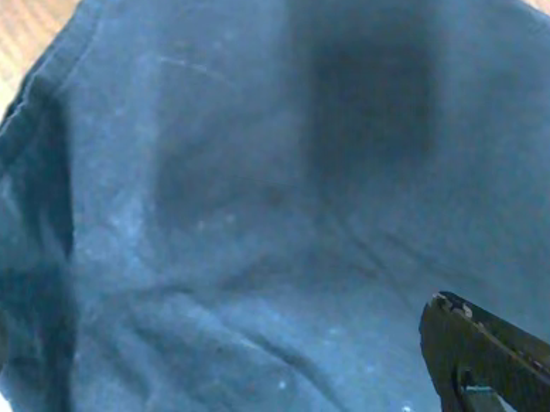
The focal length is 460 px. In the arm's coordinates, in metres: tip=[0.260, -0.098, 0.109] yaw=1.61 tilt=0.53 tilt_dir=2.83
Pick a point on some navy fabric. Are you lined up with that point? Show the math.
Navy fabric: at (314, 138)
Going straight down, the gripper lands at: (161, 239)
Error right in the picture ≈ 0.076 m
Error up in the picture ≈ 0.050 m
Picture right, in the arm's axes = (cos(yaw), sin(yaw)) = (cos(1.61), sin(1.61)) = (-0.039, 0.999)
Picture up, in the arm's axes = (-sin(yaw), cos(yaw)) = (-0.999, -0.039)
Move = error right × picture right + error up × picture up = 0.076 × (-0.039, 0.999) + 0.050 × (-0.999, -0.039) = (-0.053, 0.074) m
Goal = tip + move = (0.260, -0.098) + (-0.053, 0.074) = (0.207, -0.024) m
Distance to move = √((-0.053)² + 0.074²) = 0.091 m
Lined up (within 0.02 m)? 0.091 ≥ 0.02, so no
